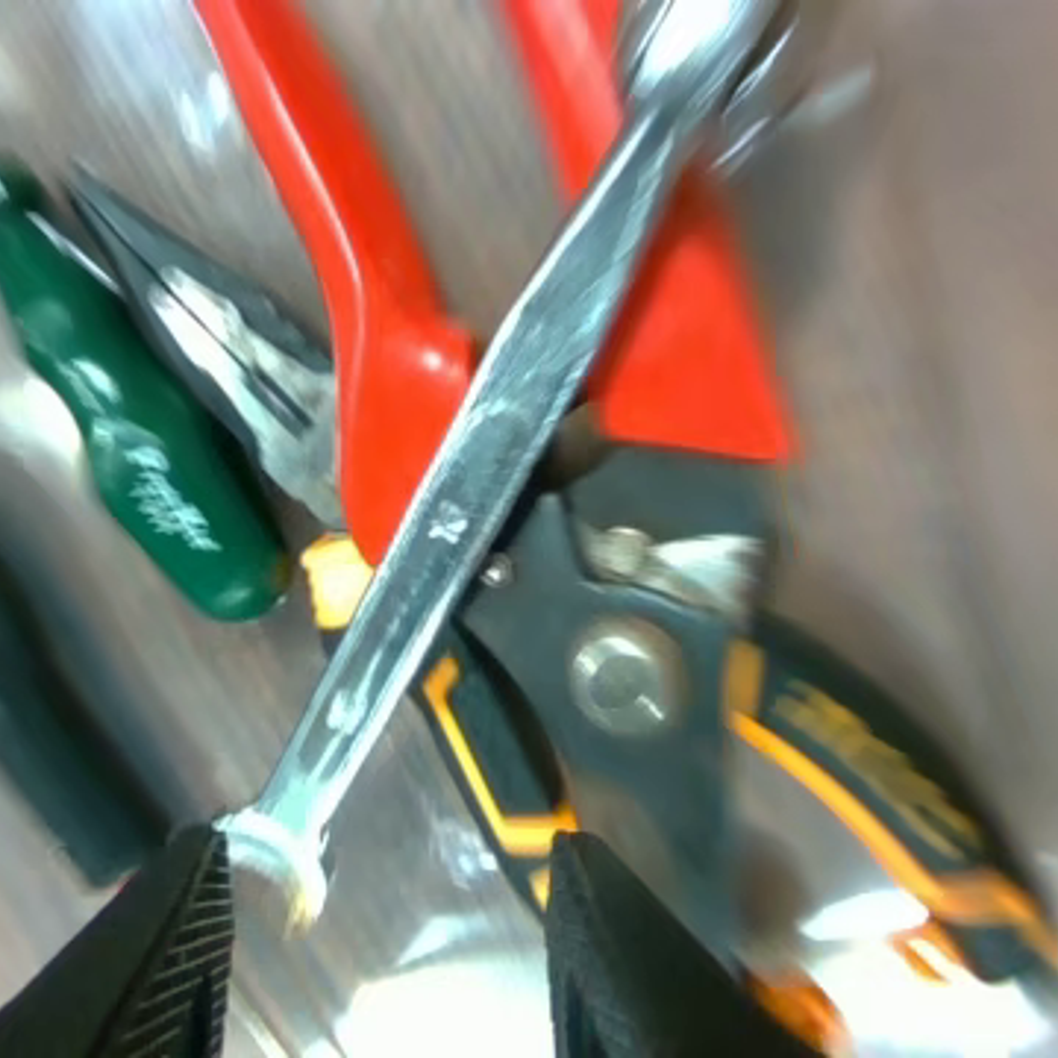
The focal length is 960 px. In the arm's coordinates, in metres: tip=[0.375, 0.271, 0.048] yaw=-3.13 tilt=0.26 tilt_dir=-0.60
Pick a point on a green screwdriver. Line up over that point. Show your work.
Green screwdriver: pixel (174, 486)
Going straight down, the gripper lands at: (434, 751)
Error right in the image ~ -0.037 m
Error up in the image ~ 0.030 m
Image right, in the arm's axes = (cos(yaw), sin(yaw)) = (cos(-3.13), sin(-3.13)) = (-1.000, -0.012)
Image up, in the arm's axes = (-sin(yaw), cos(yaw)) = (0.012, -1.000)
Move = error right * image right + error up * image up = -0.037 * (-1.000, -0.012) + 0.030 * (0.012, -1.000) = (0.037, -0.030) m
Target = tip + move = (0.375, 0.271) + (0.037, -0.030) = (0.412, 0.241) m
Length of the move = sqrt(0.037**2 + (-0.030)**2) = 0.048 m
Lined up already (within 0.02 m)? 0.048 >= 0.02, so no
